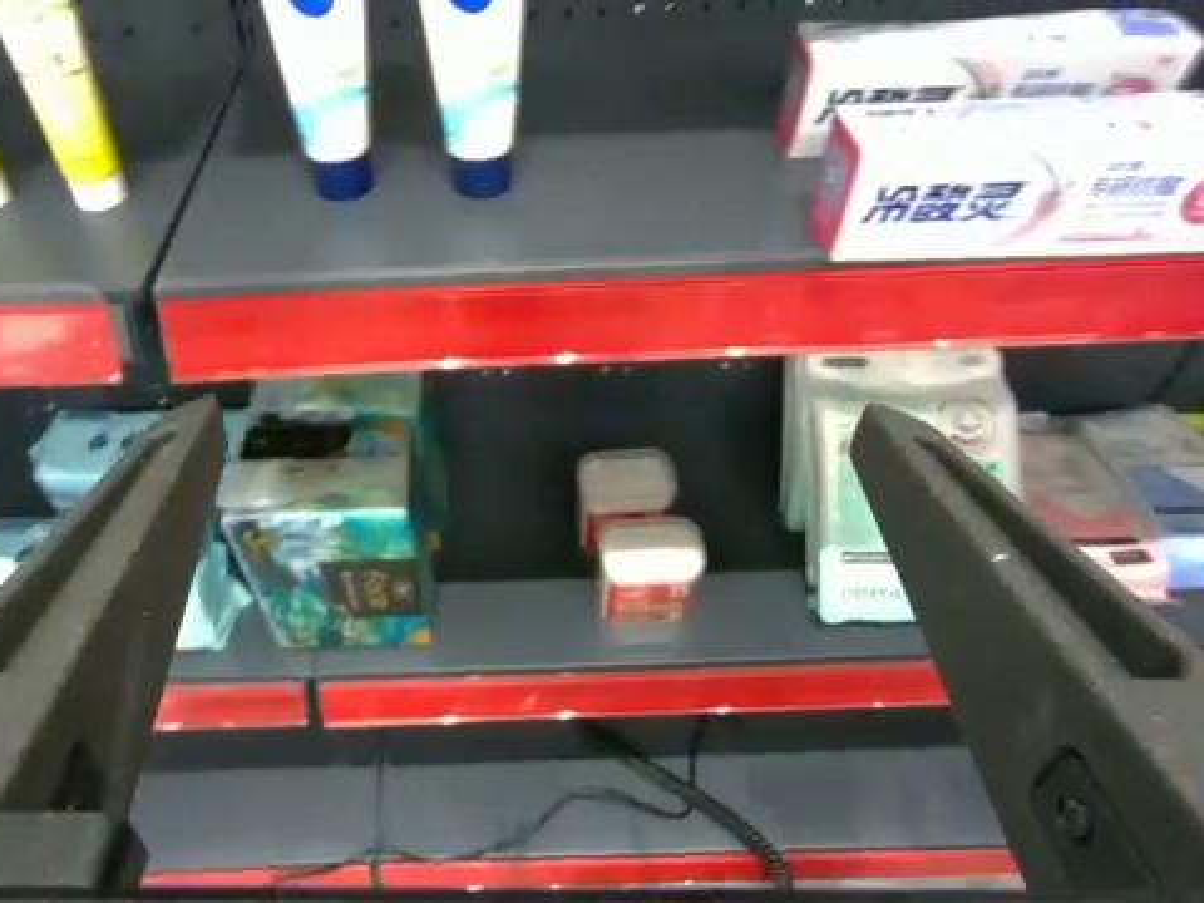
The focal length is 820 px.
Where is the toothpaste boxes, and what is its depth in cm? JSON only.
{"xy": [1039, 174], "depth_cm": 36.2}
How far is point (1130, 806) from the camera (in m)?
0.073
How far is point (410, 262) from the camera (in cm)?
39.7
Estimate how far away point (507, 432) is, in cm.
81.1
